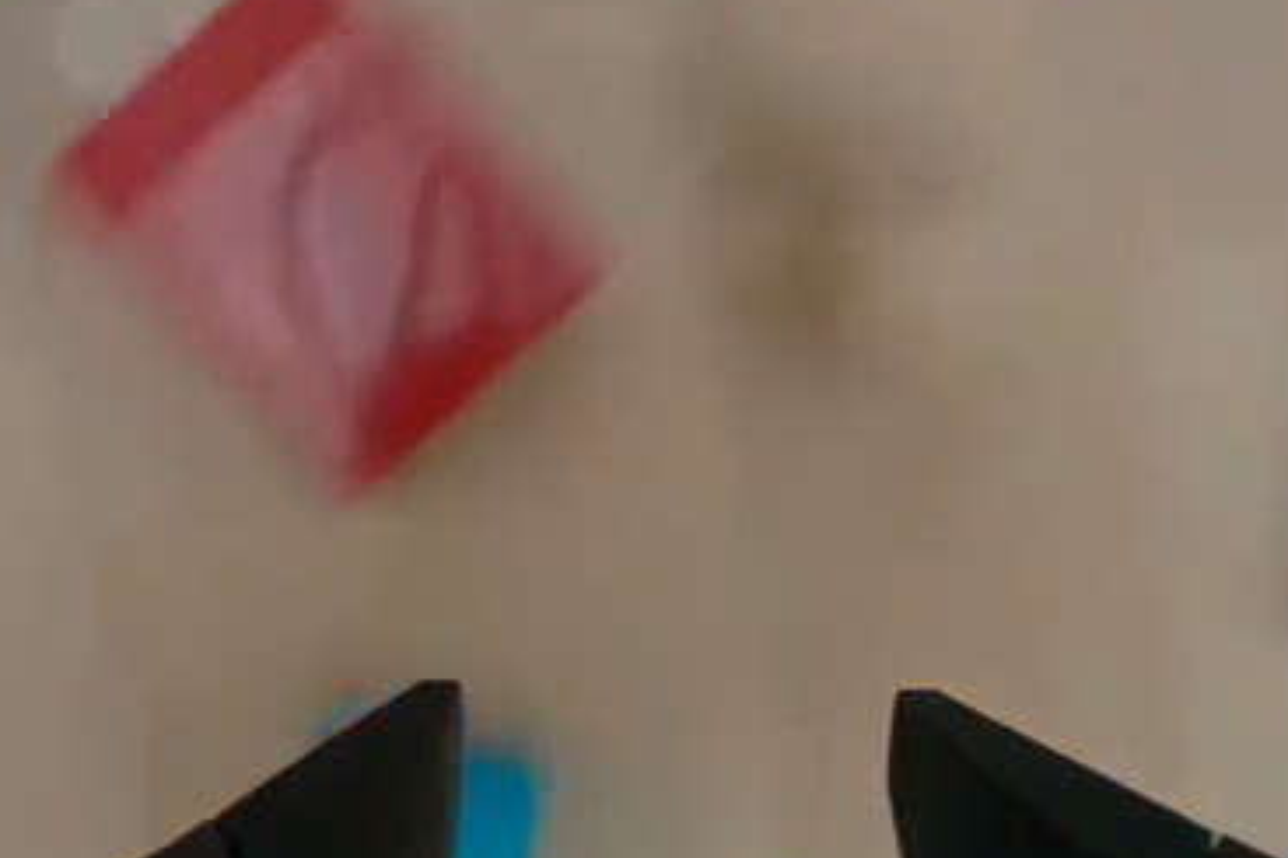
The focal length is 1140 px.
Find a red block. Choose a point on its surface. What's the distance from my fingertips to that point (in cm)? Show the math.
Where the fingertips would meet: pixel (672, 734), depth ≈ 11.0 cm
Red block: pixel (288, 176), depth ≈ 13.7 cm
Ahead = object depth − fingertip depth = 13.7 − 11.0 = 2.7 cm
Right of the fingertips ≈ -4.4 cm
Down from the fingertips ≈ -6.2 cm
Straight-line distance = √(ahead² + right² + down²) = √(2.7² + (-4.4)² + (-6.2)²) = 8.1 cm
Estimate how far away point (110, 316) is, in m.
0.163
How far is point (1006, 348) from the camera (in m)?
0.176
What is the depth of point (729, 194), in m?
0.170
